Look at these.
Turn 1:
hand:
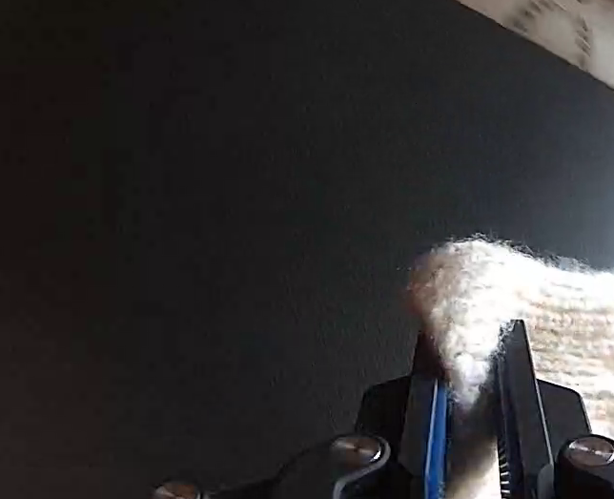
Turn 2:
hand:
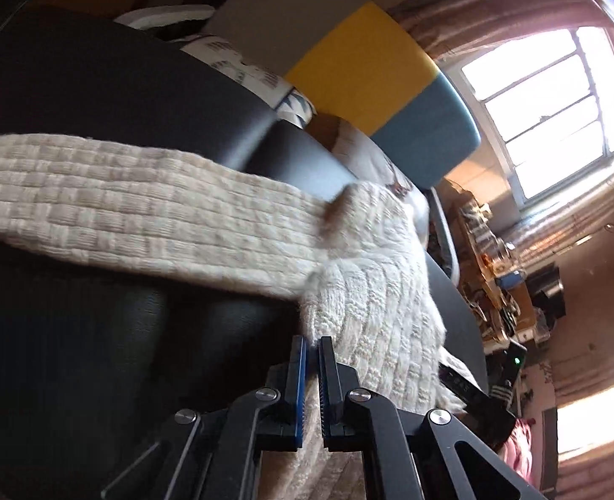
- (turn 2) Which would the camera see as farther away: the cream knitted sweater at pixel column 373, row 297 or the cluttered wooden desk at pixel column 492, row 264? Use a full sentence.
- Seen from the camera, of the cream knitted sweater at pixel column 373, row 297 and the cluttered wooden desk at pixel column 492, row 264 the further one is the cluttered wooden desk.
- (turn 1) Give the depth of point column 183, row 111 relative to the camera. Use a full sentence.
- The photo places point column 183, row 111 at a depth of 334 mm.
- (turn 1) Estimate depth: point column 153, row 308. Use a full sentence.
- The photo places point column 153, row 308 at a depth of 263 mm.
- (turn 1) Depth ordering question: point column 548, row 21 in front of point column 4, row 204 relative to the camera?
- Nope
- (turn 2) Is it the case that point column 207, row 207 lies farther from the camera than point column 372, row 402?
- Yep
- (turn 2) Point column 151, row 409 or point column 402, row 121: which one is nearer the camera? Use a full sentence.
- Of the two, point column 151, row 409 and point column 402, row 121, the one nearest the camera is point column 151, row 409.
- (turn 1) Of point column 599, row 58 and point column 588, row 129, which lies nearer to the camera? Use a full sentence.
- Between point column 599, row 58 and point column 588, row 129, the one more in the foreground is point column 588, row 129.
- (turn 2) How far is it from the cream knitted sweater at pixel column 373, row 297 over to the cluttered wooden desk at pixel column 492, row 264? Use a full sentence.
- The estimated distance from the cluttered wooden desk at pixel column 492, row 264 to the cream knitted sweater at pixel column 373, row 297 is 1540 mm.
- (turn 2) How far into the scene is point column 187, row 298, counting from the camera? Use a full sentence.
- From where the picture was taken, point column 187, row 298 is about 166 mm away.
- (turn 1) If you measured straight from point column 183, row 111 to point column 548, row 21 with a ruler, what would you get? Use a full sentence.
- A string stretched from point column 183, row 111 to point column 548, row 21 would measure 511 mm.
